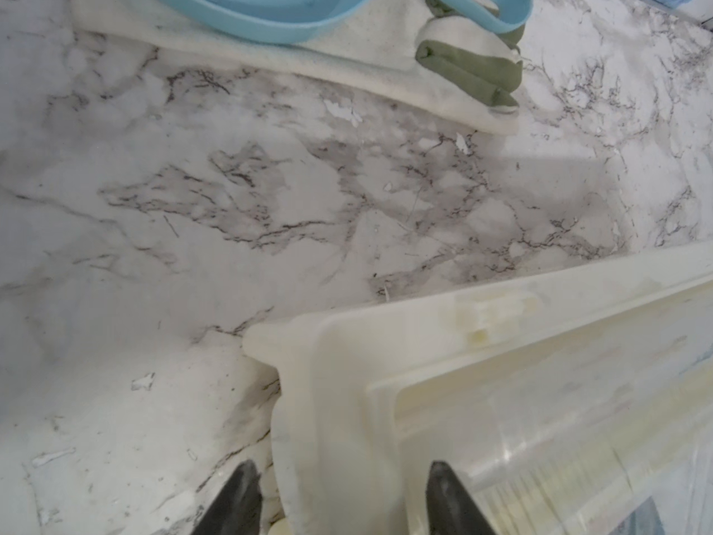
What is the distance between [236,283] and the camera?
154 millimetres

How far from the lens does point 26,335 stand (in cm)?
11.6

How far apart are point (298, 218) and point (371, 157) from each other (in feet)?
0.18

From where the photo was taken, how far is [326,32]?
0.18 metres

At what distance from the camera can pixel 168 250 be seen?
141 millimetres

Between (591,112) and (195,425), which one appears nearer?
(195,425)

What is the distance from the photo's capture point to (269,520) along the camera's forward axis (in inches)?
5.97

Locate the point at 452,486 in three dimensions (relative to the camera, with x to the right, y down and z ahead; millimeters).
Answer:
(19, 42, 79)

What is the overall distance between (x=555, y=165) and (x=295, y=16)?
22.1cm

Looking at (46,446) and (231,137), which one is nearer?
(46,446)

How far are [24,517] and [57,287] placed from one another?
67 millimetres

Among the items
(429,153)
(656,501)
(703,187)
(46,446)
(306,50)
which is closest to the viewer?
(46,446)

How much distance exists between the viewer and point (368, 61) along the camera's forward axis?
19.4cm

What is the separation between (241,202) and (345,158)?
6.0 centimetres

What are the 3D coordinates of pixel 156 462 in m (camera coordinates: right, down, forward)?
(-0.072, 0.066, 0.132)

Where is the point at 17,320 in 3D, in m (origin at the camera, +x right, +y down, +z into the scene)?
(-0.110, 0.016, 0.115)

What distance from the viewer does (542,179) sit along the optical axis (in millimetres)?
281

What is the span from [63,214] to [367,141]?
0.14 metres

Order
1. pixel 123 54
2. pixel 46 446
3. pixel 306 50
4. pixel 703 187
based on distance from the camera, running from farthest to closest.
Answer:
pixel 703 187
pixel 306 50
pixel 123 54
pixel 46 446

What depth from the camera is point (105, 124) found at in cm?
13.4

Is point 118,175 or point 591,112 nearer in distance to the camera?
point 118,175

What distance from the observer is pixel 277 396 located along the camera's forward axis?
0.520 feet

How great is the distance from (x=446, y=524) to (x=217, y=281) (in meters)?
0.12
